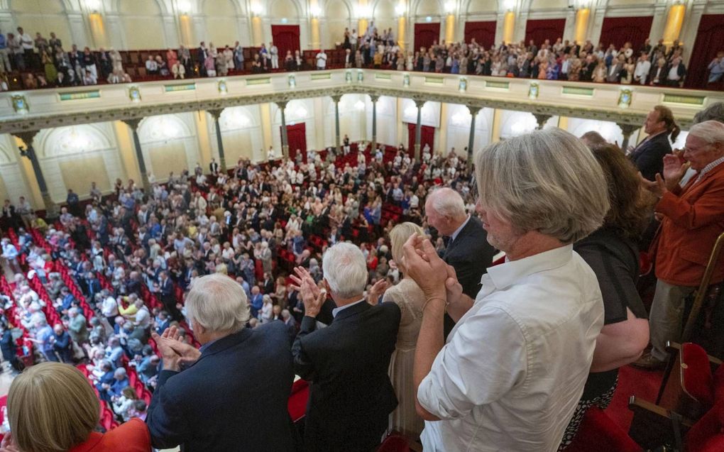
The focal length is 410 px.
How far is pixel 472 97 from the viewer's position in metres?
16.4

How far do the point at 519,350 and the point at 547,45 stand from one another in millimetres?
17529

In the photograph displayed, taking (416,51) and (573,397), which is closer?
(573,397)

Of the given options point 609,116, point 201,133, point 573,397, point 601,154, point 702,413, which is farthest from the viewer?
point 201,133

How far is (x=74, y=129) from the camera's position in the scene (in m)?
15.7

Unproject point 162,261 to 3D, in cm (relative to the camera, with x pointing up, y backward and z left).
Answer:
(-77, -885, 433)

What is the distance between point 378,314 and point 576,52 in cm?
1639

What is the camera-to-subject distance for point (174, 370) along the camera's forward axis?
6.66ft

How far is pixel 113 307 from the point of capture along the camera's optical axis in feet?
25.9

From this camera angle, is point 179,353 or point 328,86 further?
point 328,86

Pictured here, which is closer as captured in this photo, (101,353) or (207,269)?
(101,353)

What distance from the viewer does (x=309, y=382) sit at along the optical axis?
2.93 m

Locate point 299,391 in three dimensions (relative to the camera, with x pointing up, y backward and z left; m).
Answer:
(-1.20, -2.97, 0.46)

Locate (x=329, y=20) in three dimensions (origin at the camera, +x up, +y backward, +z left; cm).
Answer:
(1075, -2141, 169)

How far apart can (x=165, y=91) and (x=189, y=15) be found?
4.65 meters

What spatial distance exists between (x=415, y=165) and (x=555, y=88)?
19.5ft

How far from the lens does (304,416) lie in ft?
8.29

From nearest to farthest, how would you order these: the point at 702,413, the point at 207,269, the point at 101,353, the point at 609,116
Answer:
the point at 702,413
the point at 101,353
the point at 207,269
the point at 609,116

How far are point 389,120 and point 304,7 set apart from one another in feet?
23.7

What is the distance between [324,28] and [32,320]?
18.8 m

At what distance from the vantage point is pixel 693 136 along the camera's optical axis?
2631 millimetres

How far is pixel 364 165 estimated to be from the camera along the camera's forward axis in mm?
16156

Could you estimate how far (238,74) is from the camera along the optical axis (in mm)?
16812
